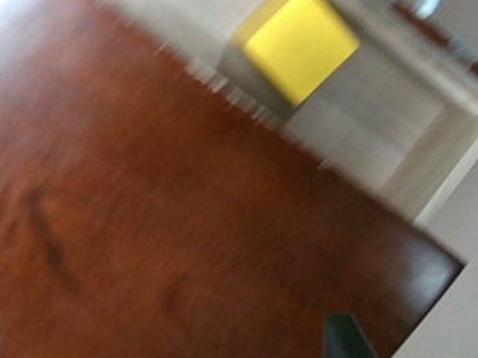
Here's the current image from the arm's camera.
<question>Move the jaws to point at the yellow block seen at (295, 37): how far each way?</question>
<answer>0.066 m right, 0.093 m up</answer>
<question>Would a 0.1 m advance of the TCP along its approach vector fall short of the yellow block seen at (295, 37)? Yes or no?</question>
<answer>yes</answer>
